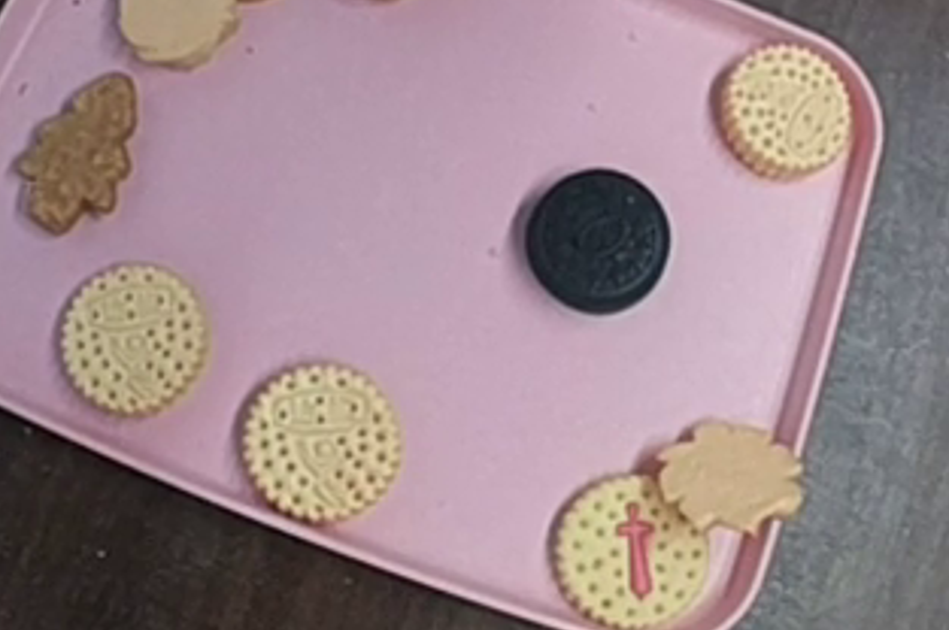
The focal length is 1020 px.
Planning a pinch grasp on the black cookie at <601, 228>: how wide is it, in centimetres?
I'd put it at 4.5cm.
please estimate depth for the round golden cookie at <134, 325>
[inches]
It's about 11.5in away.
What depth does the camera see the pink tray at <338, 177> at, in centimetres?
Looks like 32.5cm.
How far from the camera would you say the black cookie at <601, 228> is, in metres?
It's 0.325m away.
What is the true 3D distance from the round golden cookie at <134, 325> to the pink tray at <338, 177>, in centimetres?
Straight line: 8.1cm.
